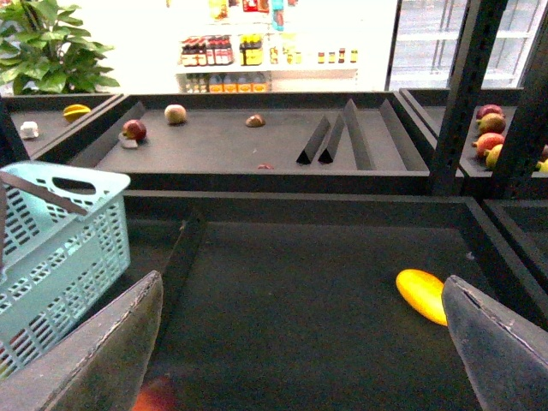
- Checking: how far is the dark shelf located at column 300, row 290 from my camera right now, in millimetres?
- Somewhere near 636 mm.
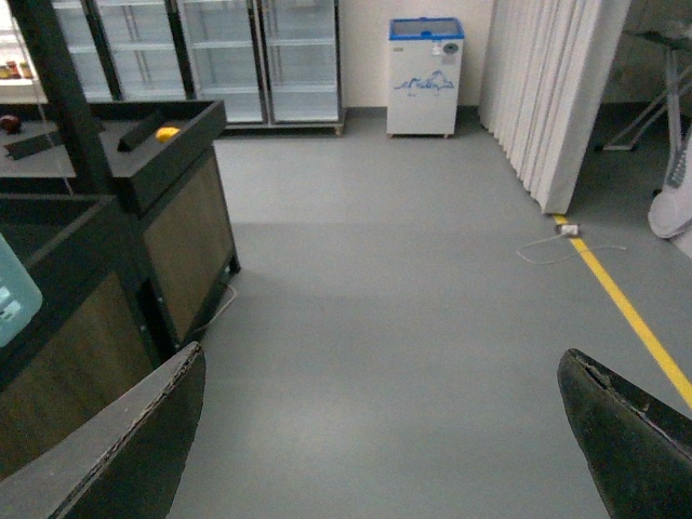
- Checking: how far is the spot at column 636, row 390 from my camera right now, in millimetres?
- Somewhere near 82 mm.
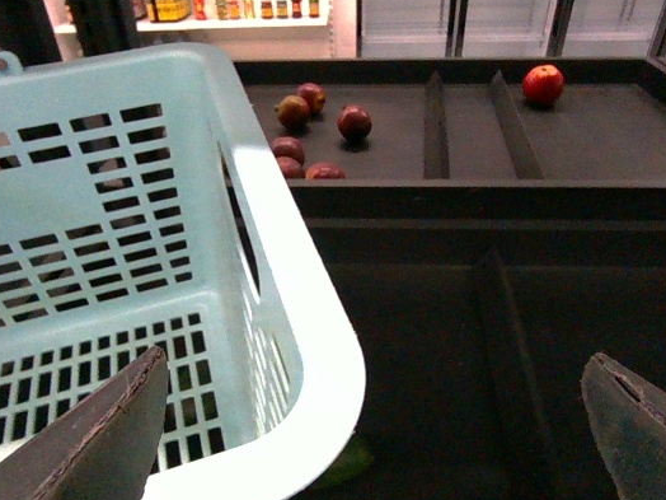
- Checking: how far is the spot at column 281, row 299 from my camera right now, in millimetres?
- Somewhere near 164 mm.
